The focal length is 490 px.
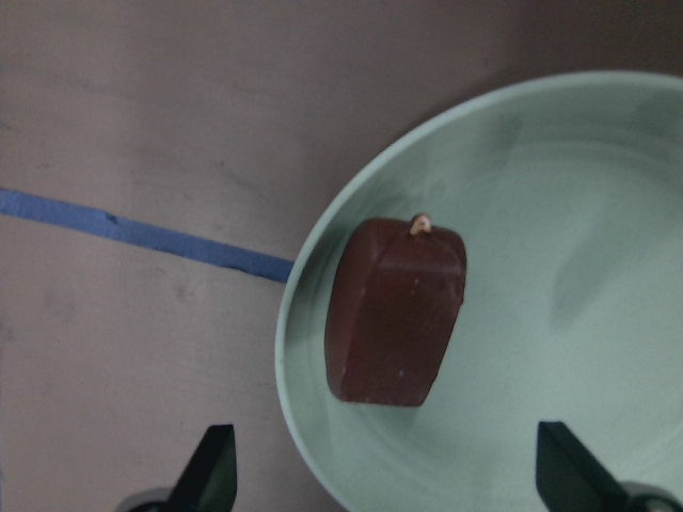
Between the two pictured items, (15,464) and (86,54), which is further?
(15,464)

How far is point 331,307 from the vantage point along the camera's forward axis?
165 mm

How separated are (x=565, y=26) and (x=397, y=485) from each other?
186 mm

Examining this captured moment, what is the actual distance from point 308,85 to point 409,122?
0.117 feet

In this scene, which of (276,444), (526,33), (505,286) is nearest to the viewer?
(526,33)

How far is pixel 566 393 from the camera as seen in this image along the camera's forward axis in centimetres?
20.1

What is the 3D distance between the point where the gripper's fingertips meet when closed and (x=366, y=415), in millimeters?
48

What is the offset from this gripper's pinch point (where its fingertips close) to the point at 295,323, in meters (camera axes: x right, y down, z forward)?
(-0.030, -0.034, 0.015)

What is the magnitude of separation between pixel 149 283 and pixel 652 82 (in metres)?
0.182

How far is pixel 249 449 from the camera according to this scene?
8.89 inches

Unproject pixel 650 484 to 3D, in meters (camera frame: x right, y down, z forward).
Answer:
(0.128, 0.097, 0.206)

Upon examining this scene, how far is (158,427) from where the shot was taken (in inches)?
8.81

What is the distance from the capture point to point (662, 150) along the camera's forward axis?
0.158 m

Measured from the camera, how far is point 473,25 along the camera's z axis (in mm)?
154

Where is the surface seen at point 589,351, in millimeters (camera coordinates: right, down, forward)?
(95, 38, 193)

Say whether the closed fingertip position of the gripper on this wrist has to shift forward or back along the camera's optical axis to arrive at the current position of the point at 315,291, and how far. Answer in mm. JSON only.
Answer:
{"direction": "forward", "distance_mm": 19}

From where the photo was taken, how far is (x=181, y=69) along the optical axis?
165mm

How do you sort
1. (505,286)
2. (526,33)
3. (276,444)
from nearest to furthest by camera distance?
(526,33) → (505,286) → (276,444)

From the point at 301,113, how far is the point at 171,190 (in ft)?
0.184

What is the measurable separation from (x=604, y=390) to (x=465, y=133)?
12.4 cm

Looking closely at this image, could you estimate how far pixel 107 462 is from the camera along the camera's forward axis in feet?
0.767

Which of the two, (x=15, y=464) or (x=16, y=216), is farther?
(x=15, y=464)

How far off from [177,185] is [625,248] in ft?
0.536

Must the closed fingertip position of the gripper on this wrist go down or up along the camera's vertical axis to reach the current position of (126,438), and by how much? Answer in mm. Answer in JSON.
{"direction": "down", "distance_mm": 26}

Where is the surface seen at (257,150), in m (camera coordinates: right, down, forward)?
(-0.031, -0.037, 0.173)

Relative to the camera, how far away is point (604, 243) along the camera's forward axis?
0.579 feet

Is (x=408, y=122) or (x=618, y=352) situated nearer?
(x=408, y=122)
